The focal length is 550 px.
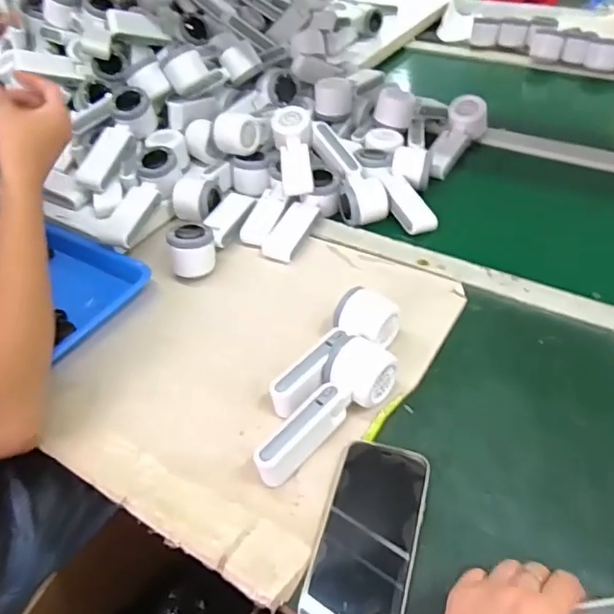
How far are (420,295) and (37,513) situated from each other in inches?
21.47

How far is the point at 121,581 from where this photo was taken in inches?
35.77

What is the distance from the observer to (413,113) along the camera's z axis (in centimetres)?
89.5

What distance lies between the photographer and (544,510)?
0.457 metres

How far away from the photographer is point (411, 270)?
0.676m

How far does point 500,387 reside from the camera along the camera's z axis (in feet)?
1.795

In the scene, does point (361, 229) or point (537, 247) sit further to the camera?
point (537, 247)

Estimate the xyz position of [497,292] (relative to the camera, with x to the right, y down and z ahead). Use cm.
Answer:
(22.3, -1.7, 63.9)

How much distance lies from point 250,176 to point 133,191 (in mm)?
170

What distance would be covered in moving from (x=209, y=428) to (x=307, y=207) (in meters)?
0.354

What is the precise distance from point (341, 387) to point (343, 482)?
8.9 cm

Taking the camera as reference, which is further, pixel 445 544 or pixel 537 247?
pixel 537 247

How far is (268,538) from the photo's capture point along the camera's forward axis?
18.07 inches

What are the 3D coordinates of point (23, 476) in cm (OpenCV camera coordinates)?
(-35.5, 21.3, 68.2)

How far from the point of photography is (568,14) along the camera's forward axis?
141.9 cm

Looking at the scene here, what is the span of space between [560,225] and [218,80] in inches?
24.57

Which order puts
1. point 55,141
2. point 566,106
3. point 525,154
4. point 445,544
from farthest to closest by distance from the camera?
1. point 566,106
2. point 525,154
3. point 55,141
4. point 445,544

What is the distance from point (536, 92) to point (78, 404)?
1.083 metres

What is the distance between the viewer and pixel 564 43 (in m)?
1.097

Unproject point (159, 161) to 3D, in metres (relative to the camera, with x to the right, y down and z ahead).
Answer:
(-0.207, -0.204, 0.767)

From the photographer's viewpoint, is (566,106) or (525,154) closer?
(525,154)

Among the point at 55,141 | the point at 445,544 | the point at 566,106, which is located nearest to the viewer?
the point at 445,544

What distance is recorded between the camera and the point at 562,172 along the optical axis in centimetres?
89.8
